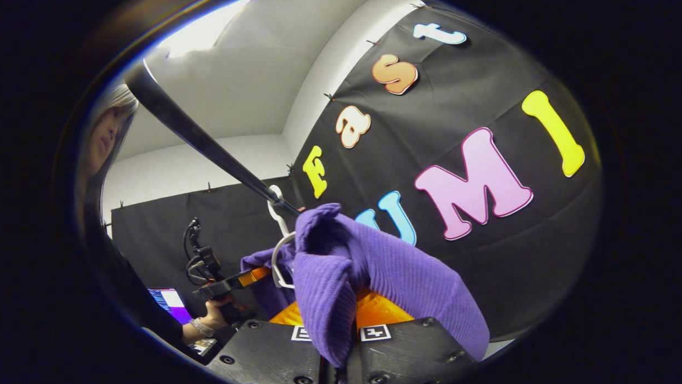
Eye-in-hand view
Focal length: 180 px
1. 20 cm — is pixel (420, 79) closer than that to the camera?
Nope.
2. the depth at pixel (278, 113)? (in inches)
Approximately 85.8 in.
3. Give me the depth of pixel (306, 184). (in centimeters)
Approximately 124.3 cm.
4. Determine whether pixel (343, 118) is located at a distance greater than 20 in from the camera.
Yep.
